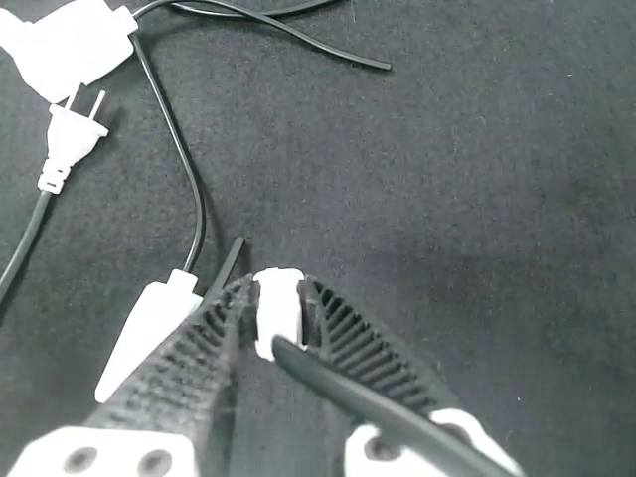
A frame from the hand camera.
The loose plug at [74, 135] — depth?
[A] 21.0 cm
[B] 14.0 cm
[A] 21.0 cm
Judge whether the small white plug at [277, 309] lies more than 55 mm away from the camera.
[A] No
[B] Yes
[B] Yes
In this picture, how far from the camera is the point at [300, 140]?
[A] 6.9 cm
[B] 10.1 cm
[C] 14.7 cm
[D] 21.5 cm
[D] 21.5 cm
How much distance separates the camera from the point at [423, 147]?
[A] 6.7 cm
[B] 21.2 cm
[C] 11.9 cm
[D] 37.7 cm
[B] 21.2 cm
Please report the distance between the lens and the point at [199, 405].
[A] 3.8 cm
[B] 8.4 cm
[B] 8.4 cm
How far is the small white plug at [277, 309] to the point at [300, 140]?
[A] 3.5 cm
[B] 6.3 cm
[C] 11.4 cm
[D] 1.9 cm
[C] 11.4 cm
